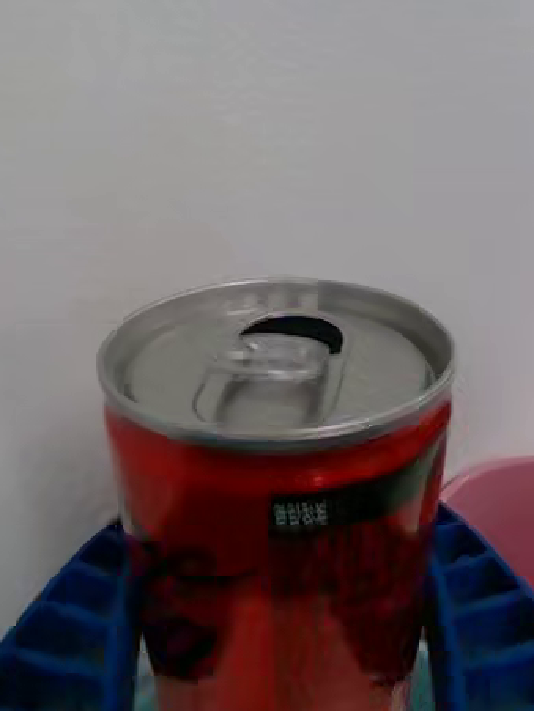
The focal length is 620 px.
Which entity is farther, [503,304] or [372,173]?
[503,304]

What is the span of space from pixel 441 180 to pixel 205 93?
104mm

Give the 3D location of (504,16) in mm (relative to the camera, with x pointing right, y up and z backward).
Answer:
(92, 131, -228)

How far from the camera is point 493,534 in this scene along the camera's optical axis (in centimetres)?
34.2

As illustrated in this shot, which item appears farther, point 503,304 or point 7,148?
point 503,304

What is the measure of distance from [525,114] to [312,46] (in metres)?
0.100

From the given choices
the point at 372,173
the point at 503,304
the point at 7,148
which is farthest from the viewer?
the point at 503,304

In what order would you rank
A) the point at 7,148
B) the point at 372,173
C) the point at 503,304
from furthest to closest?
the point at 503,304 → the point at 372,173 → the point at 7,148

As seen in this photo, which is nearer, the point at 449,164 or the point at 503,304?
the point at 449,164

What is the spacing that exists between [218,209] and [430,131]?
0.297 feet

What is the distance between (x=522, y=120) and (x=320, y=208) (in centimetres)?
9.6

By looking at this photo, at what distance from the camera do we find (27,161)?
7.75 inches

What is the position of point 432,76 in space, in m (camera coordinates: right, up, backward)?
(0.063, 0.106, -0.228)

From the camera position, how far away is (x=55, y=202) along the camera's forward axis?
0.673ft

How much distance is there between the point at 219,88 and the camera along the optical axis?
0.206 m

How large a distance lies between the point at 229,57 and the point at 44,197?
0.251 ft

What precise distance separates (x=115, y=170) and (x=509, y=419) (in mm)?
237

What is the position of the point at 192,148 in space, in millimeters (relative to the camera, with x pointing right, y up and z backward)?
(-26, 72, -212)

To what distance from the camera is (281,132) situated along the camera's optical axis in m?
0.218

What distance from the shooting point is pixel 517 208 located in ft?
0.870

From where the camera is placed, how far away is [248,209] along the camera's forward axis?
22.7 centimetres

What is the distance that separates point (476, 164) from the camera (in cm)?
25.0

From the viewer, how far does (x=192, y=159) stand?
214 millimetres
